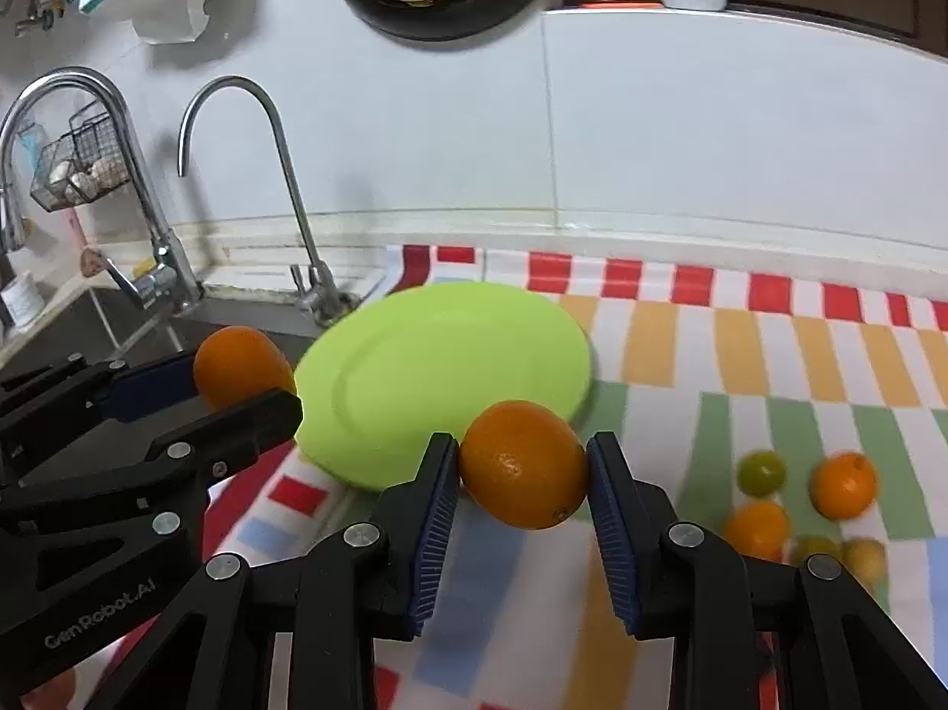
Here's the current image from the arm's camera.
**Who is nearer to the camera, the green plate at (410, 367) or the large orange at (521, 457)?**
The large orange is the nearer one.

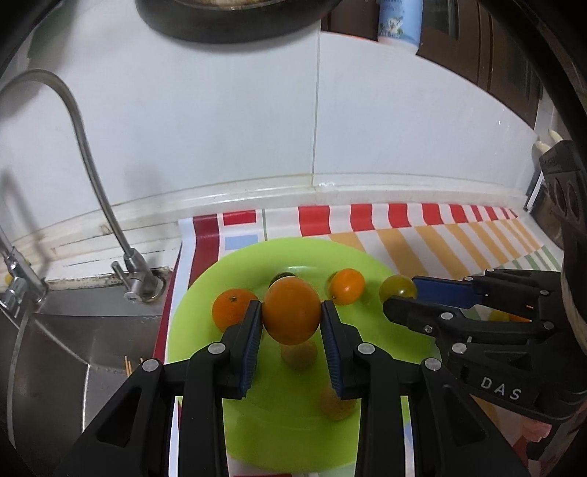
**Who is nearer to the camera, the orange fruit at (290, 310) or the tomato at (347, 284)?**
The orange fruit is the nearer one.

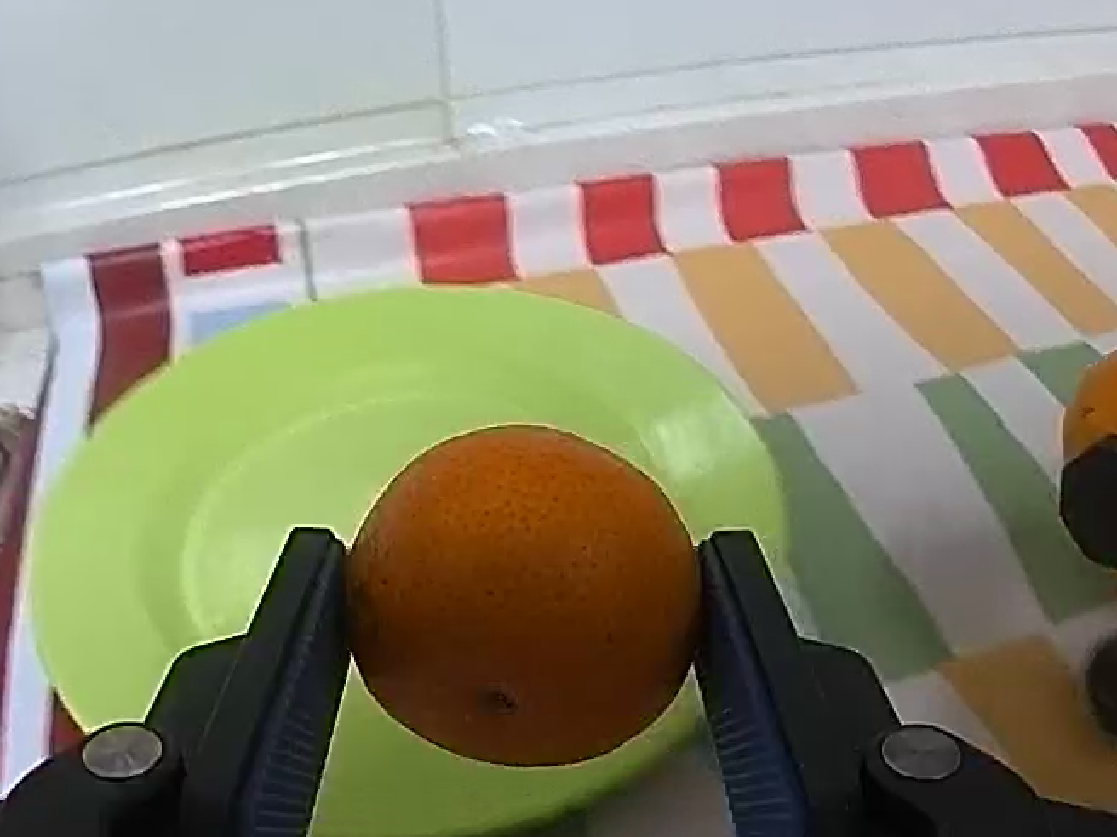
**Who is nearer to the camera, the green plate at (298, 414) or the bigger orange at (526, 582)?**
The bigger orange is the nearer one.

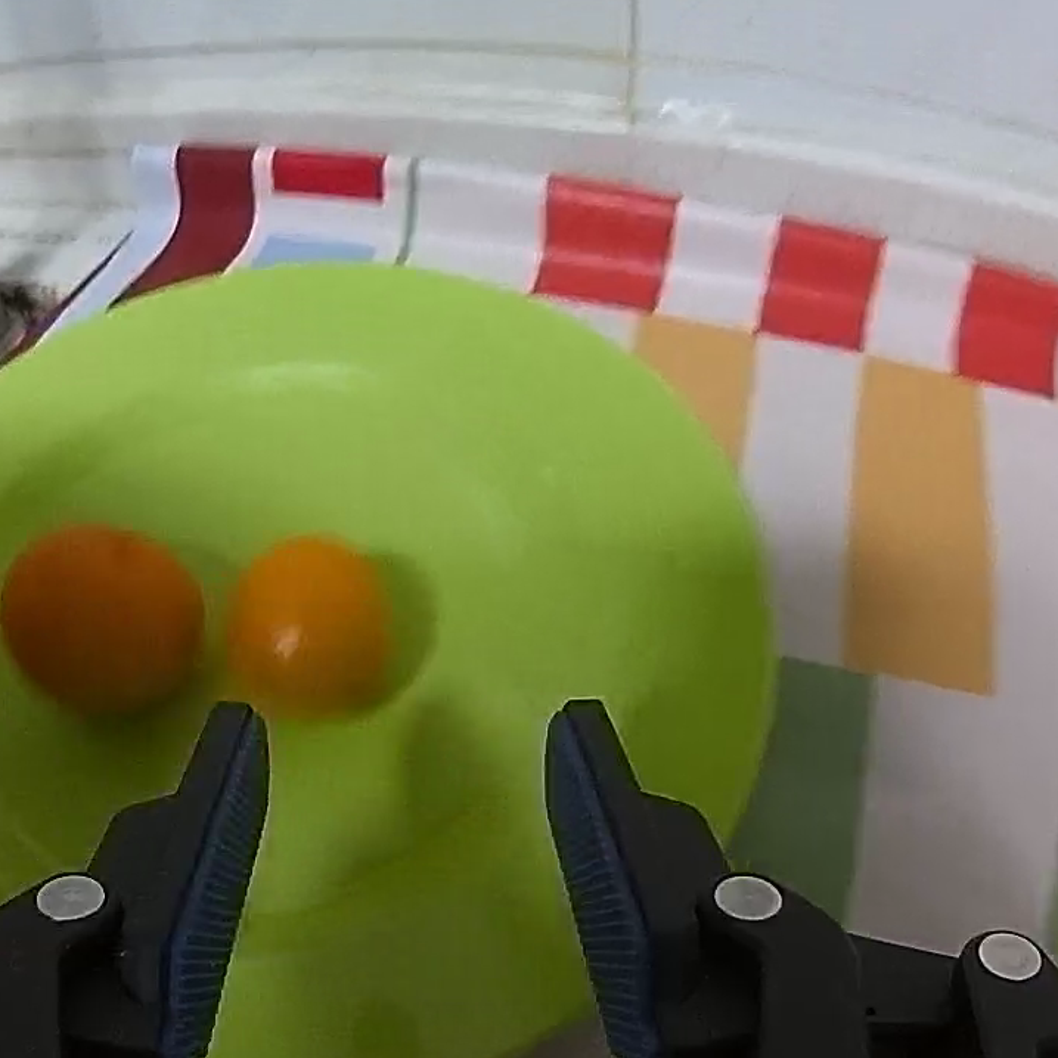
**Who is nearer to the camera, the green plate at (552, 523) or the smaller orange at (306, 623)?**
The smaller orange is the nearer one.

